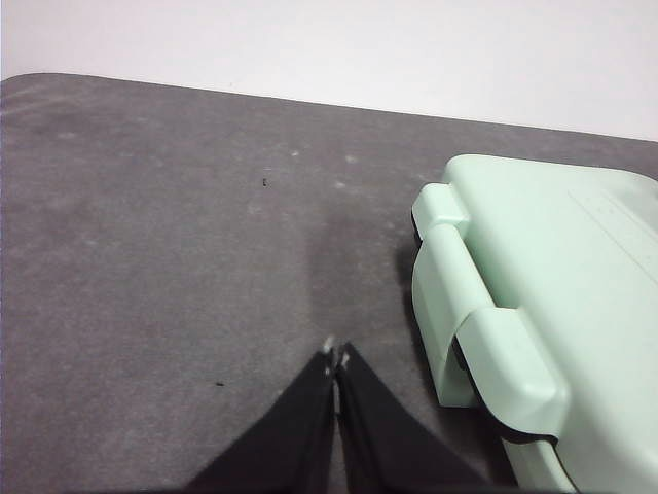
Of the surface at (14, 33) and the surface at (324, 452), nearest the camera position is the surface at (324, 452).
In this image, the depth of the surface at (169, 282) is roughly 0.32 m.
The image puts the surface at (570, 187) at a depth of 0.31 m.
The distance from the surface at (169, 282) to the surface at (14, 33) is 0.53 m.
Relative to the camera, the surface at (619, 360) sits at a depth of 0.18 m.
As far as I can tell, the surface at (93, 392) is 0.24 m from the camera.
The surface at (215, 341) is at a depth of 0.28 m.
